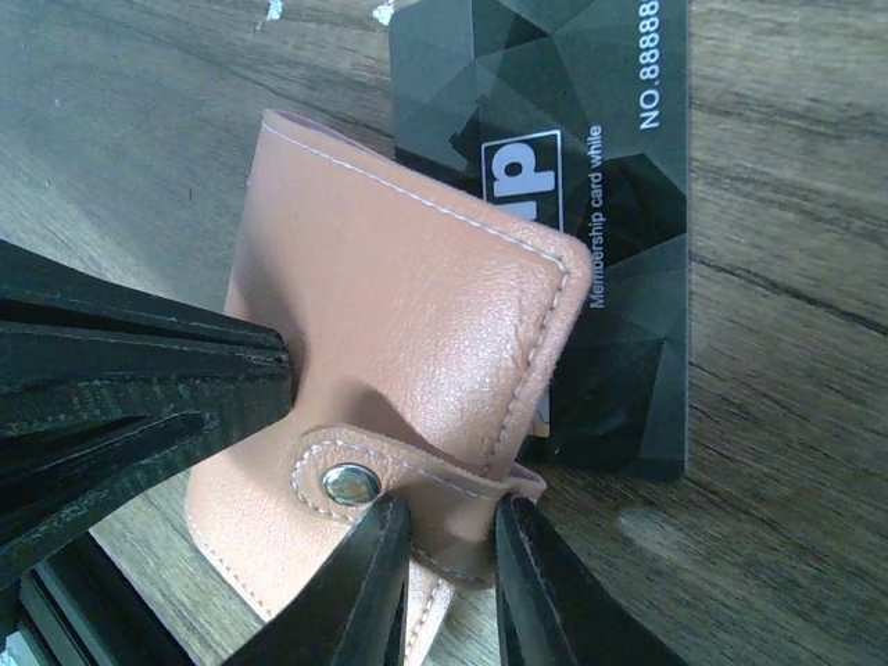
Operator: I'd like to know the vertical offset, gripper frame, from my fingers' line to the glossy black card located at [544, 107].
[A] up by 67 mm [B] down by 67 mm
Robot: A
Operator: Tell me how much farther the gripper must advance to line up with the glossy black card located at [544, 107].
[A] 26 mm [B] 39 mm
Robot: A
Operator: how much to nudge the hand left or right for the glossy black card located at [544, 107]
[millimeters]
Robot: Right by 15 mm
